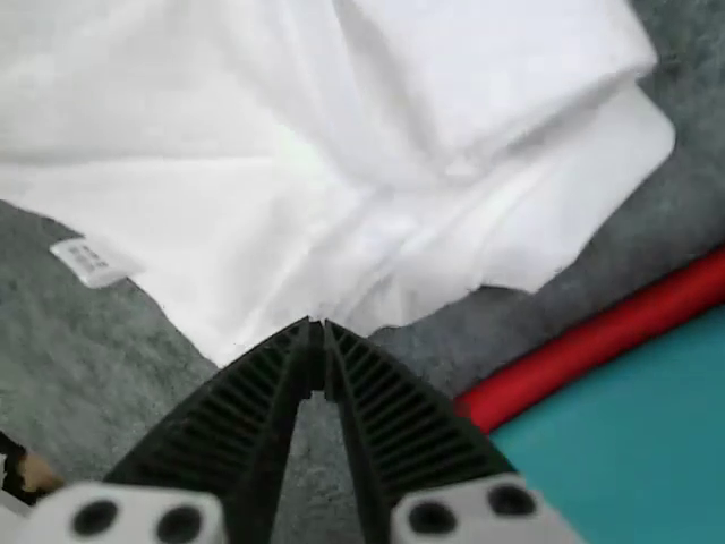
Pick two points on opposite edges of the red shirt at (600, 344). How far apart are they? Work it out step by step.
Physical size ≈ 1.3 cm
Edge pixels: (587, 321), (609, 360)
Apparent size = √((609 − 587)² + (360 − 321)²) = 45 px
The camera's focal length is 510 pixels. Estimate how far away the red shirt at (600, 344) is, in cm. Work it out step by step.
Distance = focal length × physical size ÷ apparent size = 510 × 1.3 ÷ 45 = 14.7 cm
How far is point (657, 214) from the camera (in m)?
0.15
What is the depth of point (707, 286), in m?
0.15
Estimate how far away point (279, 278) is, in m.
0.15
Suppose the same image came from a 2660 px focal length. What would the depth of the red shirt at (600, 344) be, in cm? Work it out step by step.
Distance = focal length × physical size ÷ apparent size = 2660 × 1.3 ÷ 45 = 76.8 cm
